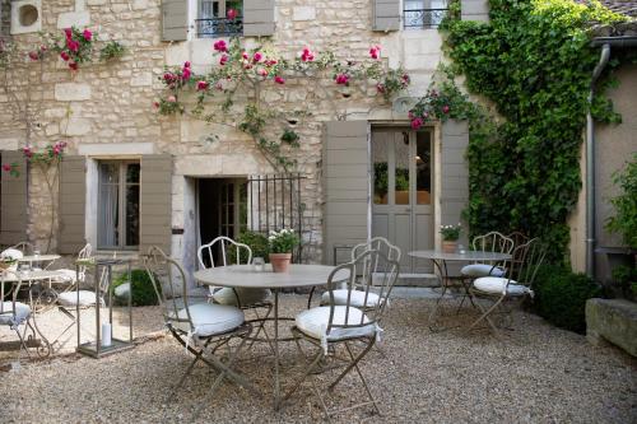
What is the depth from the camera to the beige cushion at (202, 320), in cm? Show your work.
Edge pixels: (169, 317), (244, 317)
True span parallel to the image plane ≈ 40.6 cm
Span in pixels = 244 - 169 = 75 px
Focal length ≈ 480 px
Depth = focal length × true span / span in pixels = 480 × 40.6 / 75 = 259.8 cm
